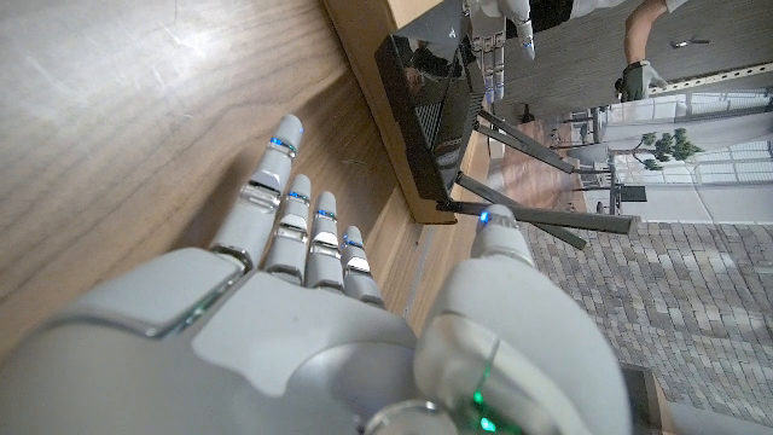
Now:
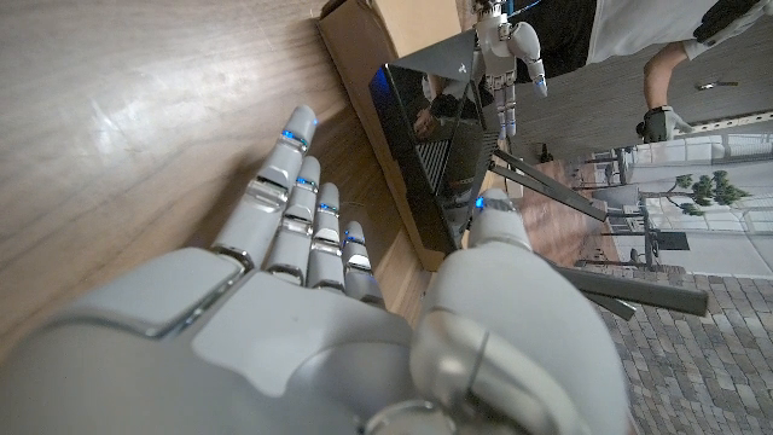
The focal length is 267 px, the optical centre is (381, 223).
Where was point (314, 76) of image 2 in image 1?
[318, 42]
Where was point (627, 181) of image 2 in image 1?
[599, 140]
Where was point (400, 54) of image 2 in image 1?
[399, 23]
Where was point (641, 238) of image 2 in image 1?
[607, 192]
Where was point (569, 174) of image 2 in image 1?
[547, 134]
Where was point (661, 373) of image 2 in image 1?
[612, 304]
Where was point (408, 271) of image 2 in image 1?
[402, 224]
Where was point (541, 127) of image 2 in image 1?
[525, 86]
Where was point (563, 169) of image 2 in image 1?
[542, 129]
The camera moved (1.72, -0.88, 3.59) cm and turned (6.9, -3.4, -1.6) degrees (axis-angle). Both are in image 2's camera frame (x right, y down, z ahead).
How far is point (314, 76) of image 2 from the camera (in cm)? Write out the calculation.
Match in image 1: (318, 42)
Lens distortion: small, but non-square pixels can throw off triangulation
Depth ≈ 21.5 cm
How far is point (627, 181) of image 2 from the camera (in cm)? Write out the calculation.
Match in image 1: (599, 140)
Lens distortion: small
Without the rotation = (599, 140) rotated by (-6.9, 3.4, 1.6) degrees = (622, 177)
Parallax in x = 622 - 627 = -5 px, too small to triangulate
Depth ≈ 84.7 cm
